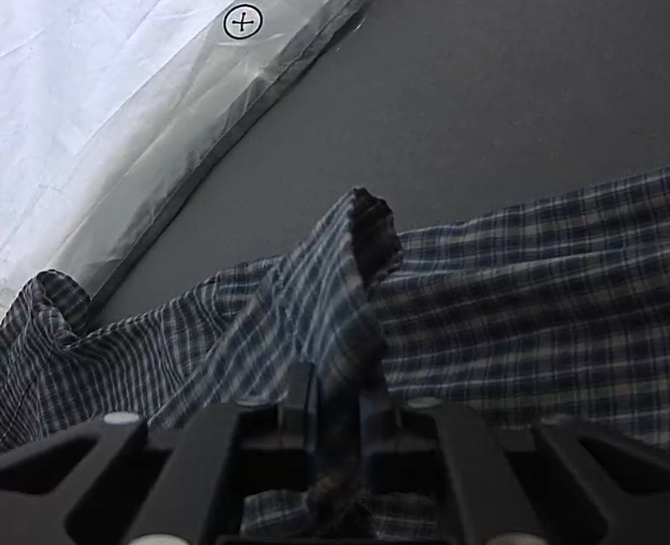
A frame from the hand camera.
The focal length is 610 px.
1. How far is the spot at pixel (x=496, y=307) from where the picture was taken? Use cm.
21.3 cm
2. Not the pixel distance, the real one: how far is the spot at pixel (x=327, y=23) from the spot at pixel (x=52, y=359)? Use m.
0.319 m
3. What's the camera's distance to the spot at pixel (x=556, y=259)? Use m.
0.196 m
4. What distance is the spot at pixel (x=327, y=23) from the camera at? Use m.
0.419 m
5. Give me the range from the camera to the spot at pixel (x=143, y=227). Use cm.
47.0 cm
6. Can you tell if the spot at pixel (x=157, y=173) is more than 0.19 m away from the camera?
yes
